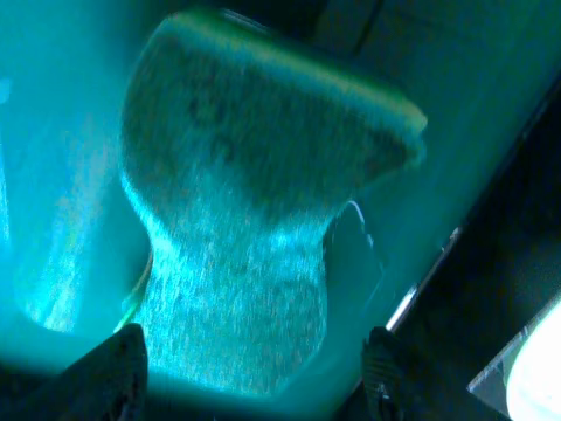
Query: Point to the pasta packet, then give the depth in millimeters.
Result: I'd need a view that shows the pasta packet, and this one doesn't.
